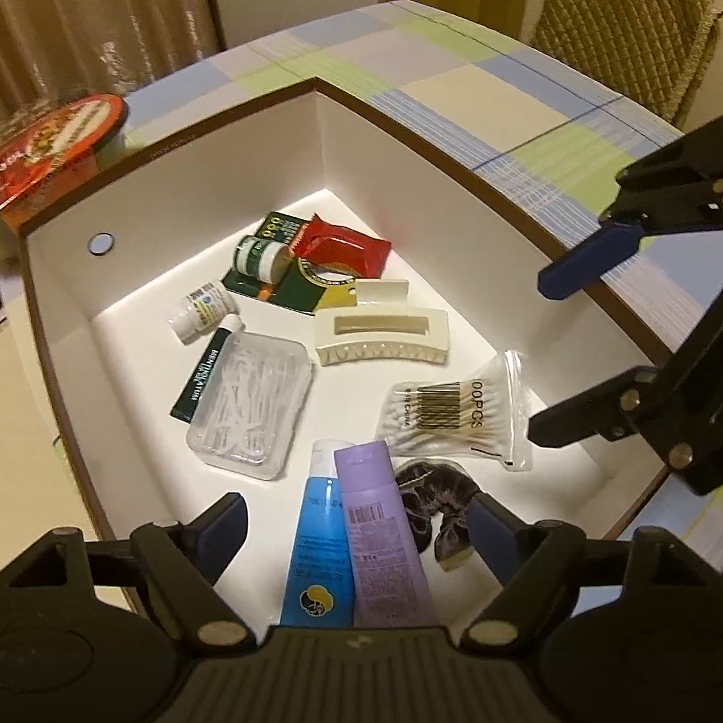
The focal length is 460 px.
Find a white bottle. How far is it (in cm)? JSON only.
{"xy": [200, 308], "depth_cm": 30.5}
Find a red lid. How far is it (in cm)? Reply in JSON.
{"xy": [40, 159], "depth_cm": 30.4}
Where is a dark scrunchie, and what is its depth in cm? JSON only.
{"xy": [435, 494], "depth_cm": 23.9}
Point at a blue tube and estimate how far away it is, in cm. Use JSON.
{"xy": [315, 551], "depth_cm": 23.6}
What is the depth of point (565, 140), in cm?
43.0
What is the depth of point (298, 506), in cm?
26.8
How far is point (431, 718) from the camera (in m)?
0.044
